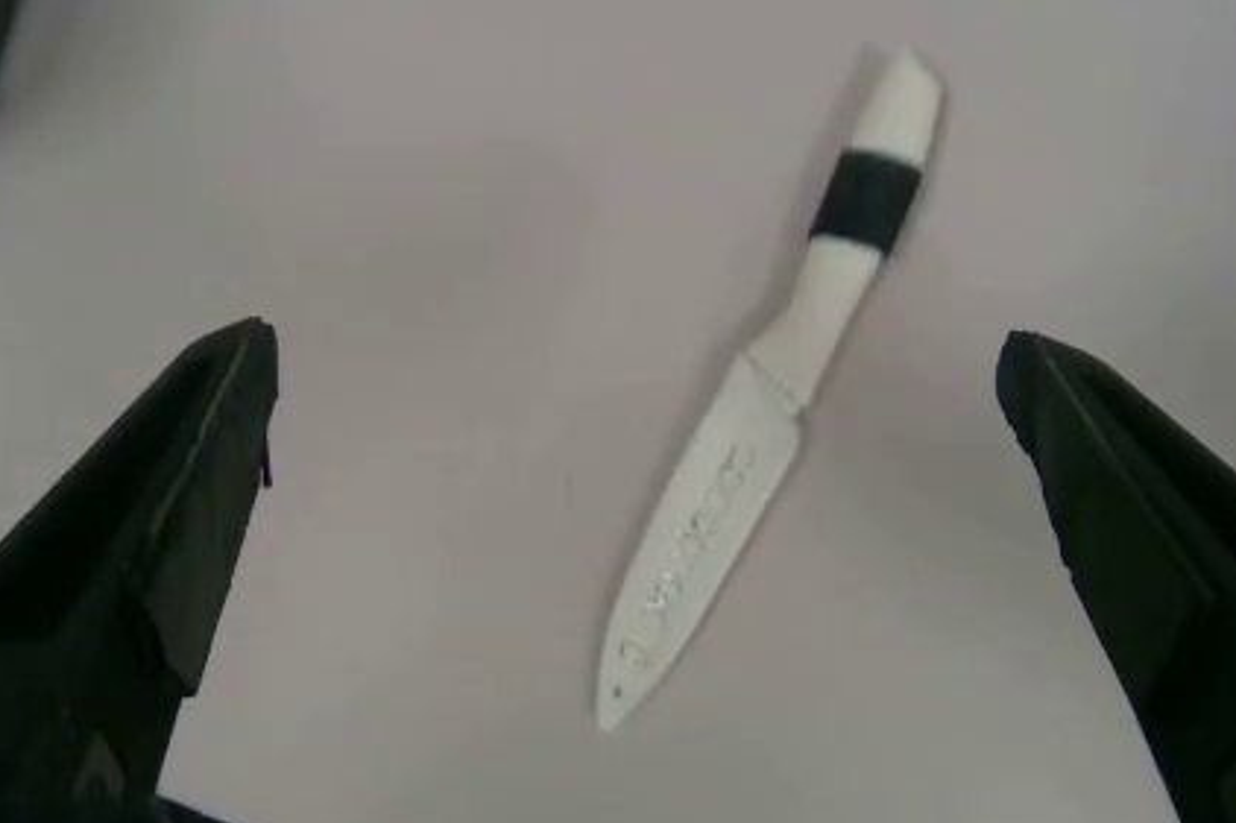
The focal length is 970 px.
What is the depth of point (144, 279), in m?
0.32
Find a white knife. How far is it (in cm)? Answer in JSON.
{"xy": [736, 458], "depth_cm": 27.3}
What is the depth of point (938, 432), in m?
0.27
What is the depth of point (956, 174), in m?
0.28
